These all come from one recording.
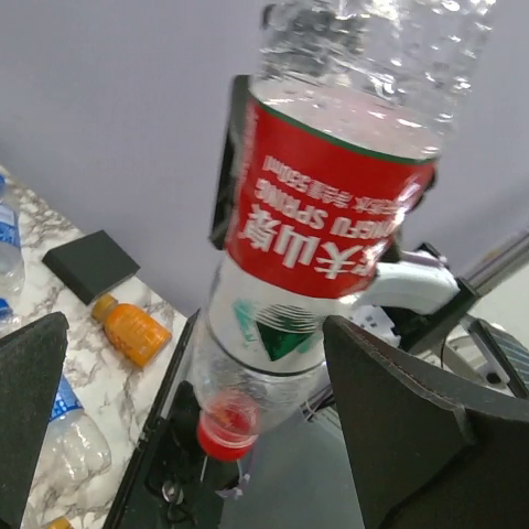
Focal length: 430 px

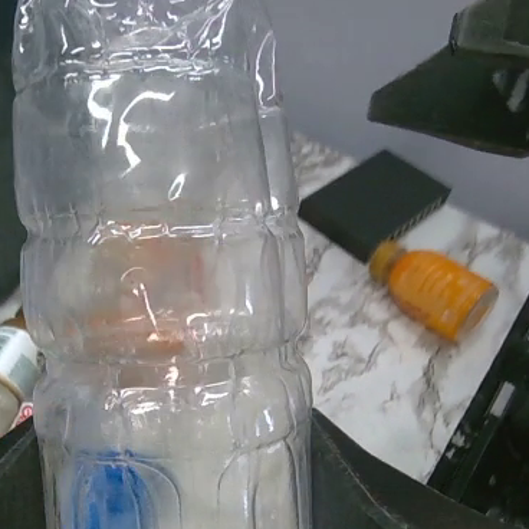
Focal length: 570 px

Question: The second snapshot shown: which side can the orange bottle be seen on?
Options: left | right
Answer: right

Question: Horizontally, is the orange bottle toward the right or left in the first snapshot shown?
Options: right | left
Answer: left

